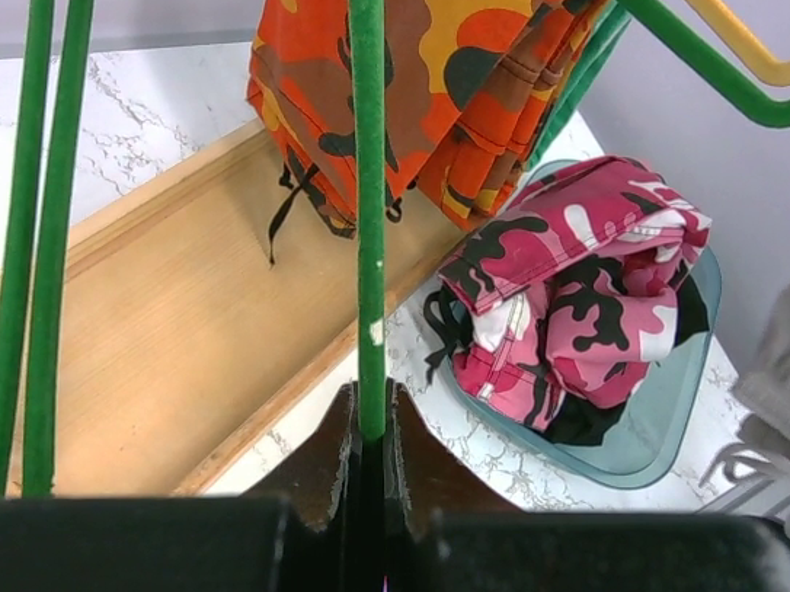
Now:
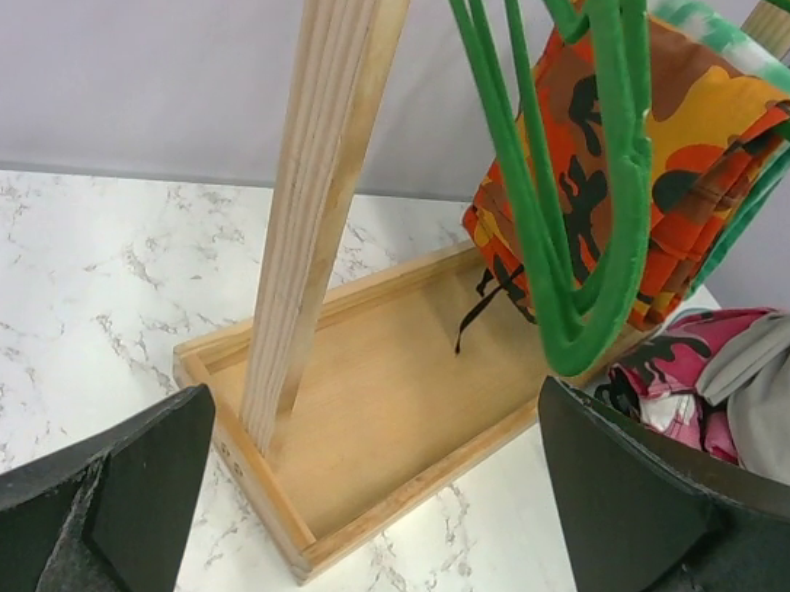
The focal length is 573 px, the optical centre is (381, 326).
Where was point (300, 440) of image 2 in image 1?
[78, 421]
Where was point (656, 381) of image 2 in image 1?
[483, 293]
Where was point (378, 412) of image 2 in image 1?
[176, 363]
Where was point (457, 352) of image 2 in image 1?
[272, 263]
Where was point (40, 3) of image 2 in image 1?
out of view
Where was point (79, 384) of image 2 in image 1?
out of view
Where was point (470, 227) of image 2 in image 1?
[257, 104]
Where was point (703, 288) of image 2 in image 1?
[576, 113]
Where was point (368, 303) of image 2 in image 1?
[150, 219]
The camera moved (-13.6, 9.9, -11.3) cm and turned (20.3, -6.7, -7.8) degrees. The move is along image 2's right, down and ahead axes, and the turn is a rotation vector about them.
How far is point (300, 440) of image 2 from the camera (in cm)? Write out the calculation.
Match in image 1: (78, 421)
Lens distortion: small
With the camera's turn undone = (78, 421) rotated by (-20.3, 6.7, 7.8) degrees = (106, 596)
Shift in x = 106 - 300 = -194 px
Pixels from centre = 106 - 381 = -275 px
Depth = (focal length × move right - pixels from centre × move ahead) / shift = (573 × (-13.6) - (-275) × (-11.3)) / (-194) = (-7792.8 - 3107.5) / (-194) = -10900.3 / (-194) = 56.2 cm
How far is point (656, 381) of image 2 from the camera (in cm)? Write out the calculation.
Match in image 1: (483, 293)
Lens distortion: small
With the camera's turn undone = (483, 293) rotated by (-20.3, 6.7, 7.8) degrees = (551, 524)
Shift in y = 524 - 381 = 143 px
Pixels from centre = 524 - 326 = 198 px
Depth = (focal length × move down - pixels from centre × move ahead) / shift = (573 × 9.9 - 198 × (-11.3)) / 143 = (5672.7 - (-2237.4)) / 143 = 7910.1 / 143 = 55.3 cm
